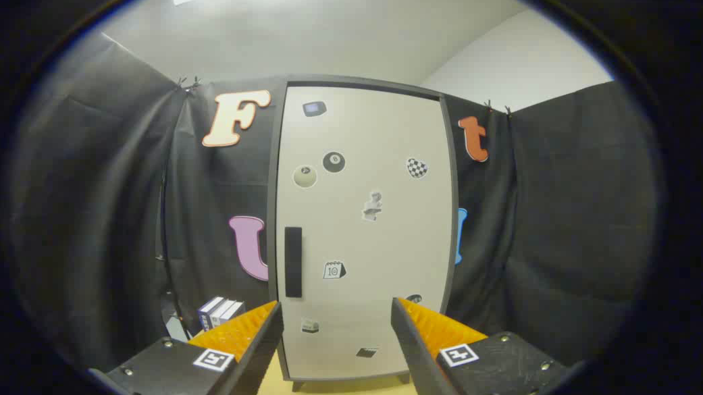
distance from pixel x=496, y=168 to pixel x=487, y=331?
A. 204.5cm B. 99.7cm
B
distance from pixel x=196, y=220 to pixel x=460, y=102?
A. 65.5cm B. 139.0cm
B
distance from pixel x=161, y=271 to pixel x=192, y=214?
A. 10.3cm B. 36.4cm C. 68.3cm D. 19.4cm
B
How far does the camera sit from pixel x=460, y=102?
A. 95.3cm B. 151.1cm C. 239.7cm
A
